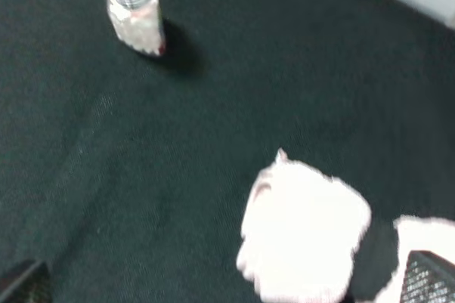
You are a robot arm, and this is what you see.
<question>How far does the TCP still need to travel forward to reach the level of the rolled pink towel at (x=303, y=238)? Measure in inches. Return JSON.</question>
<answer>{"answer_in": 6.2}</answer>
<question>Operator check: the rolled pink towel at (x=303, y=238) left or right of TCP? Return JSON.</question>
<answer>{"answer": "right"}</answer>
